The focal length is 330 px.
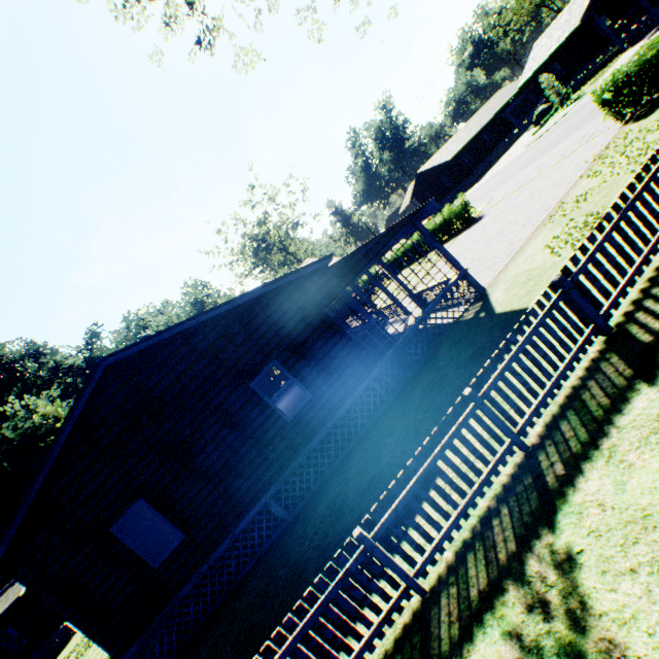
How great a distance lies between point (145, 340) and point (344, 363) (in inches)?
217

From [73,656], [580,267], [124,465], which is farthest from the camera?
[73,656]

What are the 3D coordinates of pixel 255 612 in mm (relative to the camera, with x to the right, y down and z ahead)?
(-1638, 6290, 7332)

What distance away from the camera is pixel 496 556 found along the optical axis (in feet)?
13.5

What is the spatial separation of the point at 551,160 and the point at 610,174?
9.54 meters

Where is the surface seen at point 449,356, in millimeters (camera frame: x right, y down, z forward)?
(3461, 787, 9508)

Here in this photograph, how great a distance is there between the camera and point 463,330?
10148 millimetres

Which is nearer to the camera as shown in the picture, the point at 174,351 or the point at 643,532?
the point at 643,532

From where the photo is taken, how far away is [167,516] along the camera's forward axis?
8812 mm

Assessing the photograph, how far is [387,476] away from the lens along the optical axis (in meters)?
7.34

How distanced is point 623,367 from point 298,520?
27.0ft

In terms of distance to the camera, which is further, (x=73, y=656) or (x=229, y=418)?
(x=73, y=656)

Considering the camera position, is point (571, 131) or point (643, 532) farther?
point (571, 131)

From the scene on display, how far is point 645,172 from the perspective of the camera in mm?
6000

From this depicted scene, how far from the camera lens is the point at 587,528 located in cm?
357

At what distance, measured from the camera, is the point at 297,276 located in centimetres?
952

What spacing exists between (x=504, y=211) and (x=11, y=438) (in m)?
45.5

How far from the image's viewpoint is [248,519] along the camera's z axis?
9094mm

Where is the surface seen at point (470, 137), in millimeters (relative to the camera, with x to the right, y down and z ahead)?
(19022, -25990, 44594)

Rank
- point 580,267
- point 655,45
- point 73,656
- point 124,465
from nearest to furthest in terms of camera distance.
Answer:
point 580,267
point 124,465
point 655,45
point 73,656

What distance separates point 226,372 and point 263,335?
58.4 inches

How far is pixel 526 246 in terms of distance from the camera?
37.2 ft

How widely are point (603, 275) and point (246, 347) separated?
27.1ft
